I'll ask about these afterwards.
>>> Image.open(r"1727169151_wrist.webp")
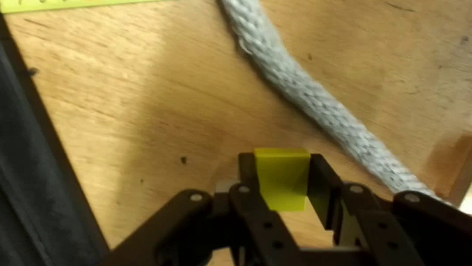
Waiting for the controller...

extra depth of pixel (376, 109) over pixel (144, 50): 3.9cm
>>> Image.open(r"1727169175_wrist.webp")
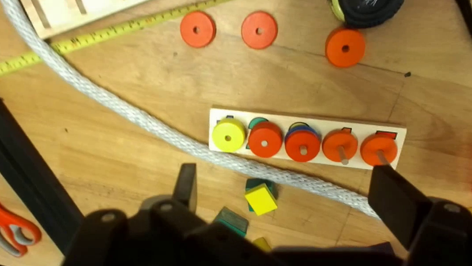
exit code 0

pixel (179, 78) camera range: 37.5cm
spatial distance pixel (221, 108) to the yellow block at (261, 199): 11.8cm
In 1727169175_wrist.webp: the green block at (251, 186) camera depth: 39.8cm
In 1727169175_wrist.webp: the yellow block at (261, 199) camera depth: 38.6cm
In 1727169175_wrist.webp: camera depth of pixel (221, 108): 38.1cm
